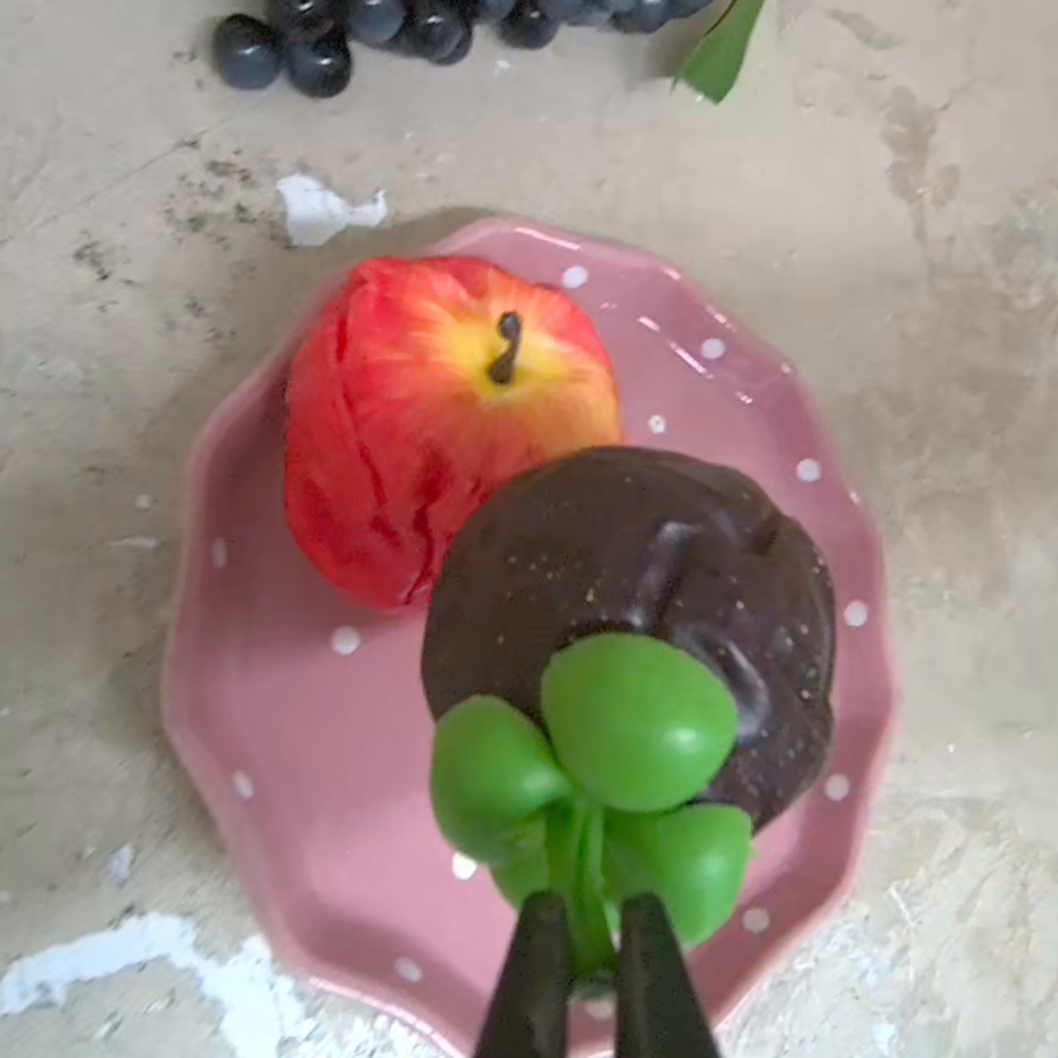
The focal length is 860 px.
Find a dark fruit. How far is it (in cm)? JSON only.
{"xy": [629, 581], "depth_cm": 10.7}
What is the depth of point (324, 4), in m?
0.226
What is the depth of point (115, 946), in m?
0.176
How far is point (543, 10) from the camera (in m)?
0.261
